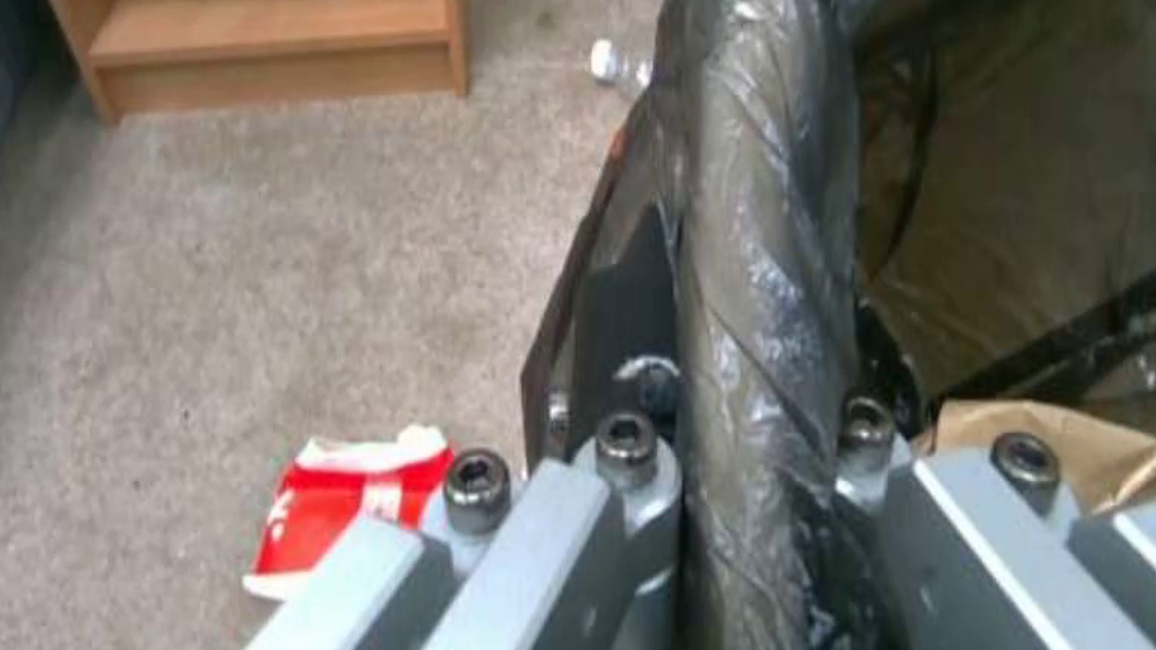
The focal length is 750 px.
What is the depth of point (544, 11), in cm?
88.9
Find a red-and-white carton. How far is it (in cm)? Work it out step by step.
Position in the image: (350, 484)
Opposite edges: (262, 536), (445, 440)
Size in the image = √((445 − 262)² + (536 − 440)²) = 207 px
Physical size ≈ 13.3 cm
Depth = focal length × physical size / size in the image = 750 × 13.3 / 207 = 48.2 cm
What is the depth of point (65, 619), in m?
0.48
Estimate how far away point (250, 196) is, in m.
0.71
